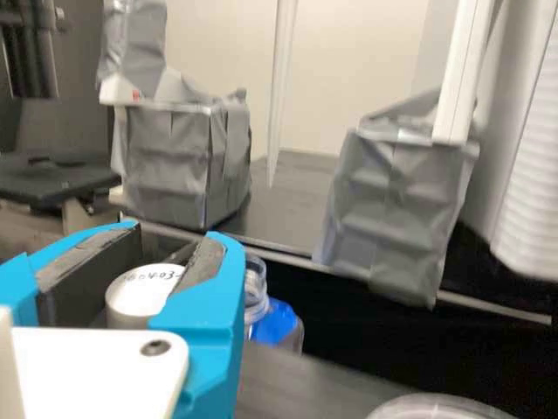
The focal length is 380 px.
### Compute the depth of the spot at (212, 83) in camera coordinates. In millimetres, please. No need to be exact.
946

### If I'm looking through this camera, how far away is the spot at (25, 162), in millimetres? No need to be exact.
466

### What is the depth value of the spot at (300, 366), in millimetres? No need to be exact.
205

